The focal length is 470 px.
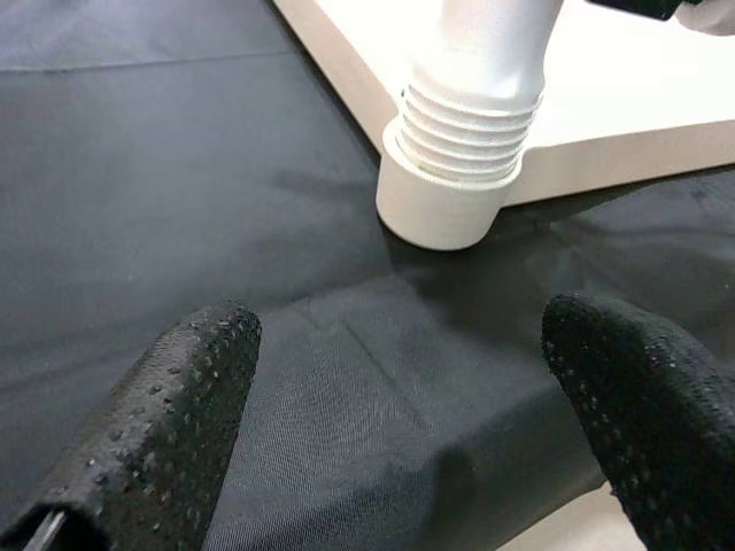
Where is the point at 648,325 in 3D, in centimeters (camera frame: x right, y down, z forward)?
(4.6, 0.9, 7.6)

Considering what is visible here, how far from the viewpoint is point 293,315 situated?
0.585 ft

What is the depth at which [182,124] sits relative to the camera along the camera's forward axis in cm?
24.4

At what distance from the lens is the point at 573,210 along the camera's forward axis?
0.24 metres

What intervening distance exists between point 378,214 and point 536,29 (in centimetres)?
10.3

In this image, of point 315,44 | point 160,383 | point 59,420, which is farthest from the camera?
point 315,44

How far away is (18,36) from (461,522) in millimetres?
353

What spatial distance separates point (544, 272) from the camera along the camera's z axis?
0.21 metres

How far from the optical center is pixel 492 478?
0.17 meters

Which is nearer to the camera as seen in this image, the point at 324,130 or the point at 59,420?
the point at 59,420

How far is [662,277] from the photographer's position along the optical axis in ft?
0.71

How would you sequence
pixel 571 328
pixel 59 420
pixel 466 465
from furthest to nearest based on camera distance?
pixel 466 465 > pixel 59 420 > pixel 571 328

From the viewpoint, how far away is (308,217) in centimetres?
21.4

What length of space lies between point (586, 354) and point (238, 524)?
0.11 metres

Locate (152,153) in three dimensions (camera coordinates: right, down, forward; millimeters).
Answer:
(-110, -59, 226)

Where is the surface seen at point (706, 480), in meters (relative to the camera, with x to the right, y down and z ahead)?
(0.042, 0.027, 0.058)

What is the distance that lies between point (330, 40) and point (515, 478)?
0.851ft

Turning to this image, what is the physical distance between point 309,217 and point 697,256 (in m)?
0.19

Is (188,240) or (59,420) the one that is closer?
(59,420)

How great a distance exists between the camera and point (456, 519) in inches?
6.29

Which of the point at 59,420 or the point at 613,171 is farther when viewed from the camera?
the point at 613,171

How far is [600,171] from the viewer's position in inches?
9.40

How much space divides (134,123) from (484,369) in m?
0.21
